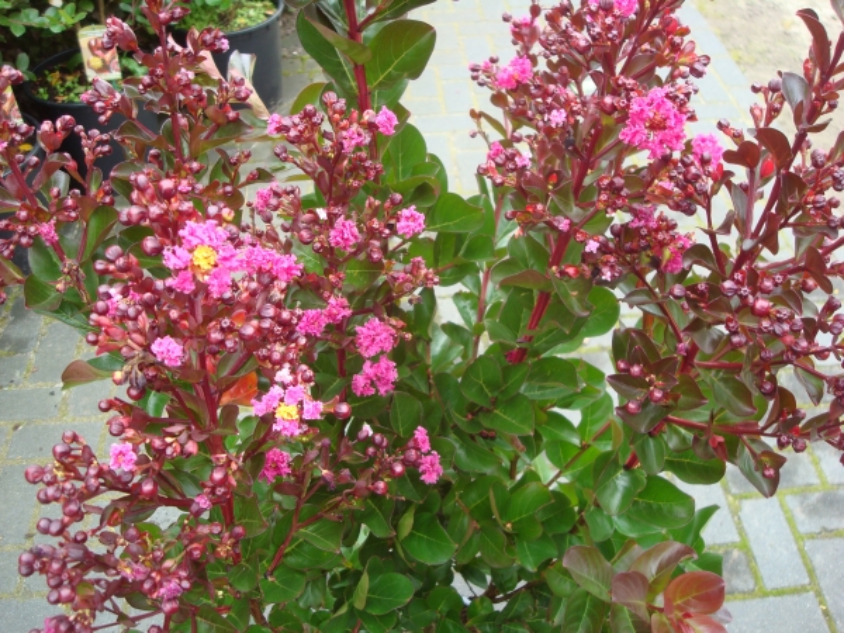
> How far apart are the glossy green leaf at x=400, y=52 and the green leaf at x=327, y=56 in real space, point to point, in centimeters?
5cm
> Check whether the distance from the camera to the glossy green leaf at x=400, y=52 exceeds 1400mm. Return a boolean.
false
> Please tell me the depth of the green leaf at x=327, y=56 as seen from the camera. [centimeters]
88cm
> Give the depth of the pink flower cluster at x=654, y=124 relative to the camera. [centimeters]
84cm
